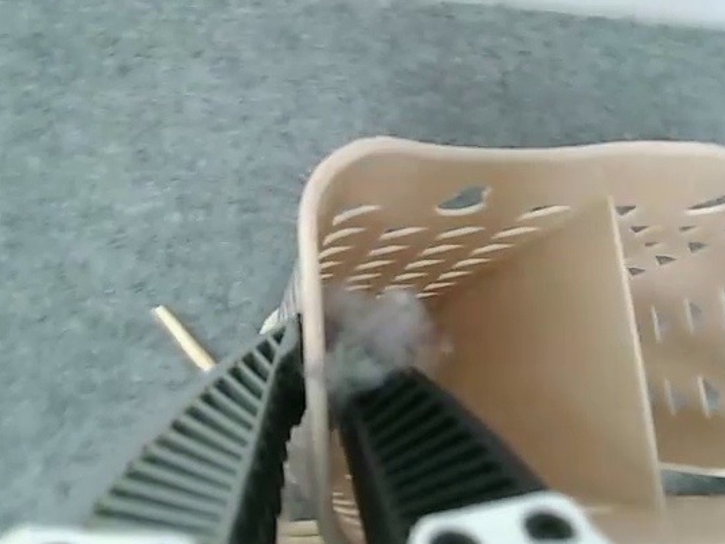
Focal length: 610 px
Pixel (x=69, y=366) lies at roughly 24.7 centimetres from the camera.
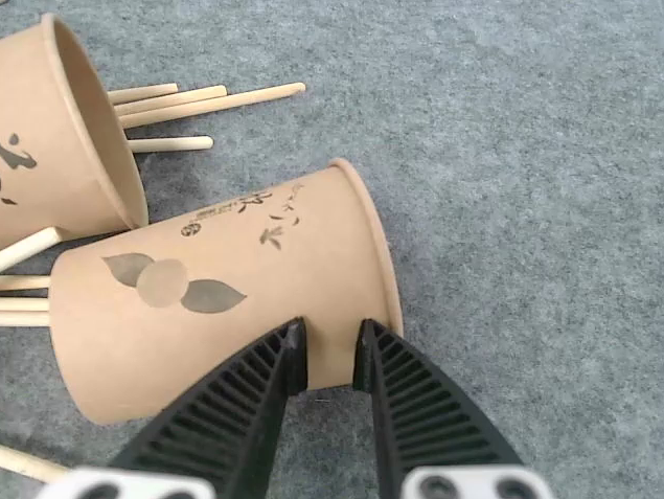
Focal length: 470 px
Pixel (x=458, y=15) lies at roughly 29.6 centimetres from the camera.
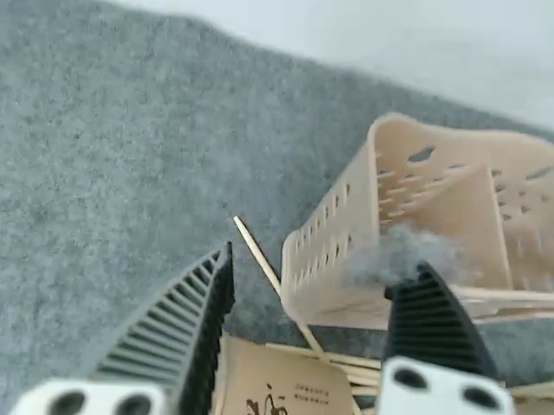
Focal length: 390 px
Pixel (x=69, y=45) lies at roughly 28.5 centimetres from the camera.
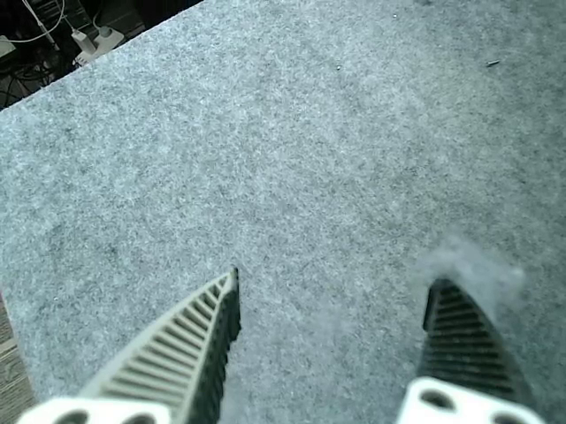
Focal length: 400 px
Pixel (x=429, y=25) lies at roughly 24.9 centimetres from the camera.
